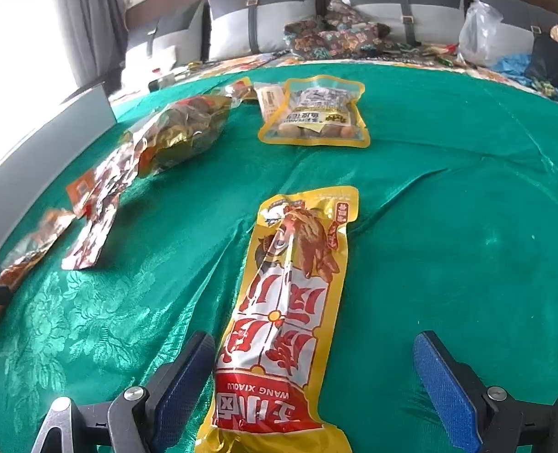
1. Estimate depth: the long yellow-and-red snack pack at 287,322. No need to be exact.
roughly 10 centimetres
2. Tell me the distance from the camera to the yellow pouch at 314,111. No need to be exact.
roughly 25 centimetres
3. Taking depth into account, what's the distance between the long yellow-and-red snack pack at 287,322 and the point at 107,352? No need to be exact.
roughly 11 centimetres
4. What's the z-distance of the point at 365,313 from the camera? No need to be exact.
roughly 12 centimetres
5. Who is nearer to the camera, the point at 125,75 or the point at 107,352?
the point at 107,352
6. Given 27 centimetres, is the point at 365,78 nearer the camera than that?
no
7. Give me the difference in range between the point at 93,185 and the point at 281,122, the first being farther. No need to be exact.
roughly 4 centimetres
